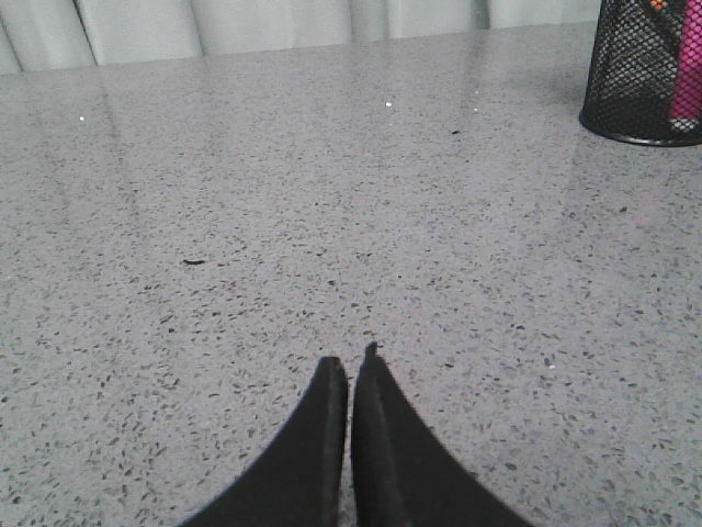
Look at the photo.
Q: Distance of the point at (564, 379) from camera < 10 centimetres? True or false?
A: false
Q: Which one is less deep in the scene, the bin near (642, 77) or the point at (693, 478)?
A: the point at (693, 478)
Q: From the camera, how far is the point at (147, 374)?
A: 19.1 centimetres
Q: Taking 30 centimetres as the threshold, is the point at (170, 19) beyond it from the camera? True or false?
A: true
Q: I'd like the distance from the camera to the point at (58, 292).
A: 23.5 centimetres
